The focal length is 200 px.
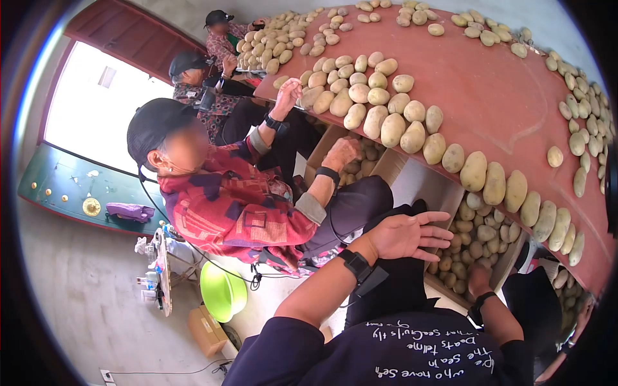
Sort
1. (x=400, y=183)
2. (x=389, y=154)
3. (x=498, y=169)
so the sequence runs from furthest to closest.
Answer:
1. (x=400, y=183)
2. (x=389, y=154)
3. (x=498, y=169)

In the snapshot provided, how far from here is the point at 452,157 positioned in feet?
1.222

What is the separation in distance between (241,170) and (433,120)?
571 millimetres

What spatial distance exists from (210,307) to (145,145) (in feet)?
4.193

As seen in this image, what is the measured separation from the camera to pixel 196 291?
4.511 ft

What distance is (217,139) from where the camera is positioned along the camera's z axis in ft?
3.138

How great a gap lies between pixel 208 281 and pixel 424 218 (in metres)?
1.500

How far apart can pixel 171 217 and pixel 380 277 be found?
0.501 metres

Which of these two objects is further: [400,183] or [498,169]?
[400,183]

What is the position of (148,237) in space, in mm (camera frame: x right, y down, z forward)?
(-1613, 465, 1298)

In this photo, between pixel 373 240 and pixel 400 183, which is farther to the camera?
pixel 400 183

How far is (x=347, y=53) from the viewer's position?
641 mm

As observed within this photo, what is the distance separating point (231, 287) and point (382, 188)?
3.450 feet

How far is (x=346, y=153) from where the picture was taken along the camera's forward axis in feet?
1.828

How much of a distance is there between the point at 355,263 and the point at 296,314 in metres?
0.143

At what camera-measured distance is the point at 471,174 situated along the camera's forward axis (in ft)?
1.114

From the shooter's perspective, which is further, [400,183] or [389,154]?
[400,183]

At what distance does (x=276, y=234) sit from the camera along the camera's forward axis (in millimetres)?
442

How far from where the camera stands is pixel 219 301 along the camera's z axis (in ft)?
3.715

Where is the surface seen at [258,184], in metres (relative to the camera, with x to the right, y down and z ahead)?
(-0.182, -0.014, 0.576)

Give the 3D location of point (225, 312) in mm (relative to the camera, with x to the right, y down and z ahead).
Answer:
(-668, 879, 1089)

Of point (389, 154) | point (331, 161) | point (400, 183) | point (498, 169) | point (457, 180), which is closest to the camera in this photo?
point (498, 169)

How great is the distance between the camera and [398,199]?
0.841 m
